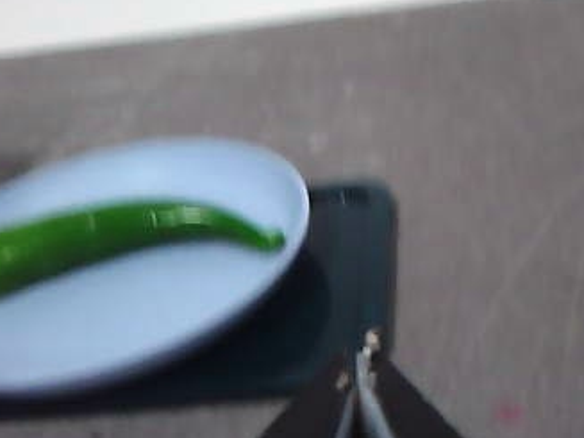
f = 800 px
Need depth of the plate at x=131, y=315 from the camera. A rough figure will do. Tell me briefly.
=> 0.38 m, roughly.
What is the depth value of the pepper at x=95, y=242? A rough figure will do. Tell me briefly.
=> Depth: 0.41 m.
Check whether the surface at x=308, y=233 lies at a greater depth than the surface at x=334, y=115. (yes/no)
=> no
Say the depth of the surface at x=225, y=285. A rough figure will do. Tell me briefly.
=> Roughly 0.38 m.
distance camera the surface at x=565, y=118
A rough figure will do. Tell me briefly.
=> Approximately 0.48 m.
